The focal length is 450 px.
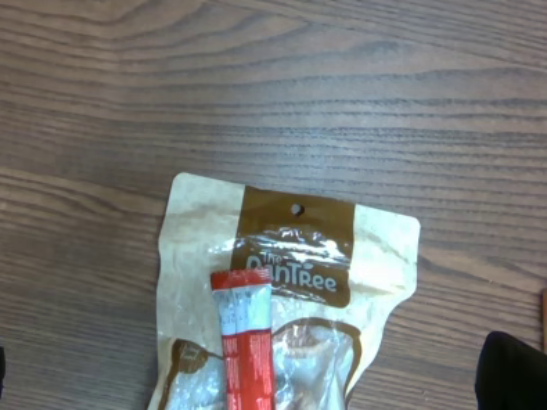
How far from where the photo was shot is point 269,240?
0.871 ft

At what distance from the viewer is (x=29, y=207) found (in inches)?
10.35

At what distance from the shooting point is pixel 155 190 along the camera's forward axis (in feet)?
0.887

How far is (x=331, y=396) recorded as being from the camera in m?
0.273

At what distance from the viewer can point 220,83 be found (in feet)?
0.886

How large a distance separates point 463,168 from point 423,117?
0.041 metres

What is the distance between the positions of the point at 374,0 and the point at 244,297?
19.3 cm

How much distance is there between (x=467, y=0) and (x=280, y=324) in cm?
22.6

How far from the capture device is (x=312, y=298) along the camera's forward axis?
25.9 centimetres

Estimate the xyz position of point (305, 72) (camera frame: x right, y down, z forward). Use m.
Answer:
(0.019, -0.081, 0.275)

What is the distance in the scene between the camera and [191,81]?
268 mm

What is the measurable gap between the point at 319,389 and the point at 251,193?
123 mm

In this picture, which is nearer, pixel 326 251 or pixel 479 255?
pixel 326 251

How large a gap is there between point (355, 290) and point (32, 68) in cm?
23.3

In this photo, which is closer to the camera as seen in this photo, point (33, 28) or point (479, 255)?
point (33, 28)

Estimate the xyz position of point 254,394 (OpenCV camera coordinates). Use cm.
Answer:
(-1.1, 10.4, 24.8)

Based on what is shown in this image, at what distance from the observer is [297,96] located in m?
0.275

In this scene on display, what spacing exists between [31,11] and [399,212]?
25.5cm

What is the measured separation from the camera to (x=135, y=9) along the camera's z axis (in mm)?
261

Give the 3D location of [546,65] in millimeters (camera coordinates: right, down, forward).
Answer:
(168, -86, 290)
